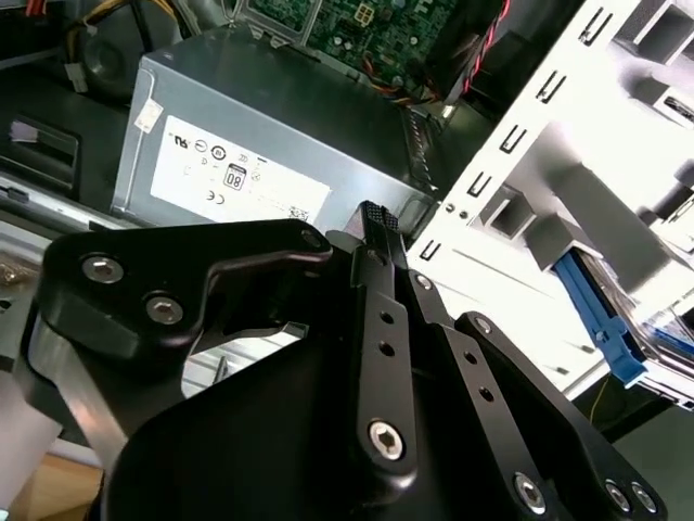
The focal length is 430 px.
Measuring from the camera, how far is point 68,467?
2.846 feet

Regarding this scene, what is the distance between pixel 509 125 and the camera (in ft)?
0.538

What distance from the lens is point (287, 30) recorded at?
10.73 inches

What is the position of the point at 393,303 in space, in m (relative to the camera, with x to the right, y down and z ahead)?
(0.011, 0.011, 0.103)

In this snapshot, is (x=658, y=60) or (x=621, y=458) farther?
(x=658, y=60)

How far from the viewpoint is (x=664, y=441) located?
5.330 feet

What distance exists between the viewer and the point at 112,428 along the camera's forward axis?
0.063 meters

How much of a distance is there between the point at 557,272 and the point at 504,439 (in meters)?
0.313

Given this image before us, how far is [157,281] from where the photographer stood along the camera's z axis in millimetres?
76

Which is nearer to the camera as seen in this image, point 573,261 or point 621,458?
point 621,458

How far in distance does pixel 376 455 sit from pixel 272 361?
0.091 ft

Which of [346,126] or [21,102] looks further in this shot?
[21,102]

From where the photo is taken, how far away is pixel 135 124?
18.8 centimetres

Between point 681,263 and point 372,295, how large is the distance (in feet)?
0.719

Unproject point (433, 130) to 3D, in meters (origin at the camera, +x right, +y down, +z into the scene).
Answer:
(0.060, -0.087, 0.293)

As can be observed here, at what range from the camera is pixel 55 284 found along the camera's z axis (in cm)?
6.7

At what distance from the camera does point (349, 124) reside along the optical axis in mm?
224

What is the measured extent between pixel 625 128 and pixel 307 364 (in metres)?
0.348

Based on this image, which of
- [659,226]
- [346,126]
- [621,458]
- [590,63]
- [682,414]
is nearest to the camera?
[621,458]

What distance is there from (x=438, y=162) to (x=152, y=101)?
150mm

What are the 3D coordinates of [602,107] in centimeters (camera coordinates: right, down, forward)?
(19.2, -11.2, 31.7)

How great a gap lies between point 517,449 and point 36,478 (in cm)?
113.7

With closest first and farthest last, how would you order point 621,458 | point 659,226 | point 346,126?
point 621,458 → point 346,126 → point 659,226
